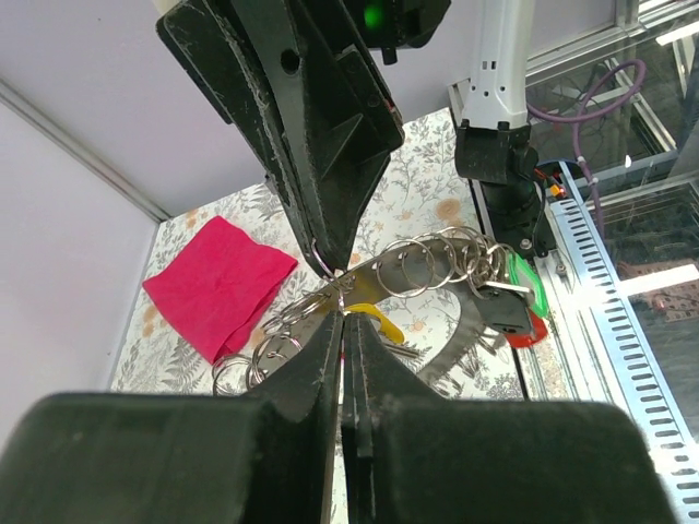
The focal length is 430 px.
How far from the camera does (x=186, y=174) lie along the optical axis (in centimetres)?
95.3

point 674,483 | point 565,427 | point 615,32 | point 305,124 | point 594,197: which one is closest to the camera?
point 565,427

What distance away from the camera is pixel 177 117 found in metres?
0.838

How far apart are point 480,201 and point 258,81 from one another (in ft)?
1.683

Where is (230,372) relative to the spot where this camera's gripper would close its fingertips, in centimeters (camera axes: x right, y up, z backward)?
(-18.7, -14.7, -51.8)

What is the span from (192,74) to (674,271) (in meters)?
0.516

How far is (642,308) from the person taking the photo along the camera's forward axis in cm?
45.7

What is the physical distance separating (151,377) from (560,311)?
0.663 metres

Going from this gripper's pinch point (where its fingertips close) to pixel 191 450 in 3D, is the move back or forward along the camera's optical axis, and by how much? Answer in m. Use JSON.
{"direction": "back", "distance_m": 0.118}

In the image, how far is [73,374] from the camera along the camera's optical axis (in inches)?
29.61

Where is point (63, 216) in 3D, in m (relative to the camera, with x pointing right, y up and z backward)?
(-0.561, 0.100, -0.818)

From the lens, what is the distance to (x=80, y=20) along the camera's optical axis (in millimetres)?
687

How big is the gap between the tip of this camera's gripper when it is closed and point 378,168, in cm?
8.3

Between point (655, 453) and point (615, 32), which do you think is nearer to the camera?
point (655, 453)

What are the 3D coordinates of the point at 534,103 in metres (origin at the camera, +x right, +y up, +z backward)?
(0.317, 0.286, -0.731)

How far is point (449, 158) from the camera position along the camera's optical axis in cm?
70.3

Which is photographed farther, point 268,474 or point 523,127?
point 523,127

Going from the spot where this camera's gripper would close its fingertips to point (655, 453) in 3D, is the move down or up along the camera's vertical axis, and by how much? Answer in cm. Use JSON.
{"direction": "down", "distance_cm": 15.4}

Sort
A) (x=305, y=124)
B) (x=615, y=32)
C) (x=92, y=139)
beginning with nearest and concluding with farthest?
(x=305, y=124), (x=615, y=32), (x=92, y=139)

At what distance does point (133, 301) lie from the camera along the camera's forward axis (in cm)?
89.9

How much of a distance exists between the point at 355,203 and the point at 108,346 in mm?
826

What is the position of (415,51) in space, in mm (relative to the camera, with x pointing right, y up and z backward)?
(112, 381, -743)

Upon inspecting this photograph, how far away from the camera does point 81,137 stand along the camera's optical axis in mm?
866

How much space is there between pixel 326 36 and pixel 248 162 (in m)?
0.789

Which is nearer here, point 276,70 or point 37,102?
point 276,70

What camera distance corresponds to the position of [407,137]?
77.9cm

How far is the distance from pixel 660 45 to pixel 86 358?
112.9 centimetres
